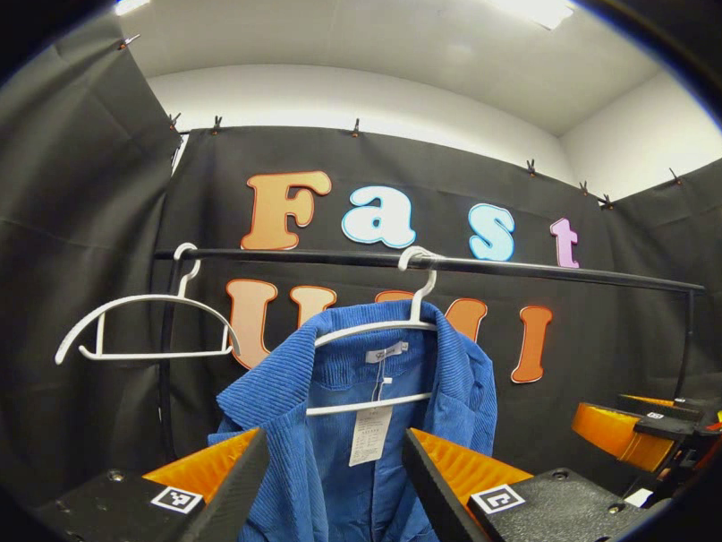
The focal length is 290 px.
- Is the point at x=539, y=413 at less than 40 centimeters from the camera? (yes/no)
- No.
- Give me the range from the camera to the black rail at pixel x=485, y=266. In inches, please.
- Around 11.9 inches.
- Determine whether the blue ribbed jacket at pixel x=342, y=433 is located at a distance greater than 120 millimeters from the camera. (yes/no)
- Yes.
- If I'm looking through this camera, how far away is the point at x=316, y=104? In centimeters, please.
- Around 145.6 centimeters.
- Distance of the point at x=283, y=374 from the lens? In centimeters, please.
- Around 20.7 centimeters.
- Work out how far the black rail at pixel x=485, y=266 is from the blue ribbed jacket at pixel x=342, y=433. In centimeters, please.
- Around 26.2 centimeters.
